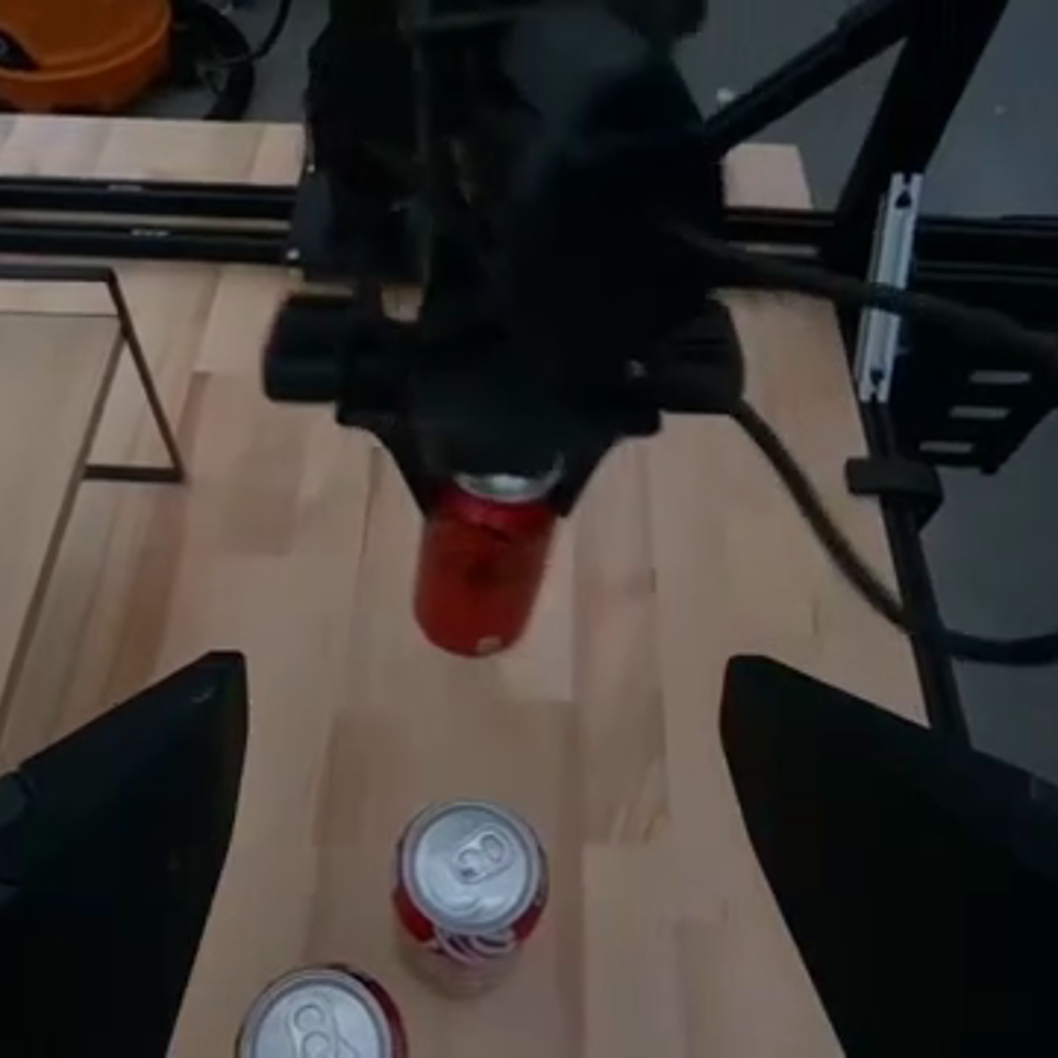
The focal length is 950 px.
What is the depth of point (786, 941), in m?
0.472
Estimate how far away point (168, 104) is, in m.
2.297
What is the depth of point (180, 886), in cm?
8.4
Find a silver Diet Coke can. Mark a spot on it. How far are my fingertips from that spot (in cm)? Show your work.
Where the fingertips would meet: at (494, 704), depth: about 11.0 cm
Silver Diet Coke can: at (324, 1015), depth: about 34.7 cm
Ahead = object depth - fingertip depth = 34.7 - 11.0 = 23.7 cm
Right of the fingertips: about -4.0 cm
Down from the fingertips: about 15.6 cm
Distance = sqrt(ahead^2 + right^2 + down^2) = sqrt(23.7^2 + (-4.0)^2 + 15.6^2) = 28.7 cm
